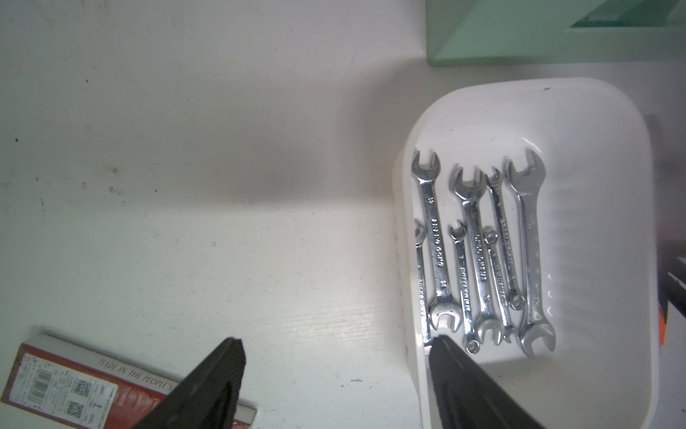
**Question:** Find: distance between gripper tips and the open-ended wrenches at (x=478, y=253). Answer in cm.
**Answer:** approximately 17.4 cm

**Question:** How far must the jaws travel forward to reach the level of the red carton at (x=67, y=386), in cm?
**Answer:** approximately 4.8 cm

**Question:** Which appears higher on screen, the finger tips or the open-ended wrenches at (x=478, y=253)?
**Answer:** the open-ended wrenches at (x=478, y=253)

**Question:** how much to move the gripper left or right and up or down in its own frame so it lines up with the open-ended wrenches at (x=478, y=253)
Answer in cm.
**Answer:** right: 12.4 cm; down: 4.1 cm

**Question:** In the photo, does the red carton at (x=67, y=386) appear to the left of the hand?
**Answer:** yes

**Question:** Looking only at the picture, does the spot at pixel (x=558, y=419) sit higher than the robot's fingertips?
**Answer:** no

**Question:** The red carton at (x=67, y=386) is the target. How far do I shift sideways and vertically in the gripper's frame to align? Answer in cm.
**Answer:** left: 21.6 cm; down: 11.3 cm

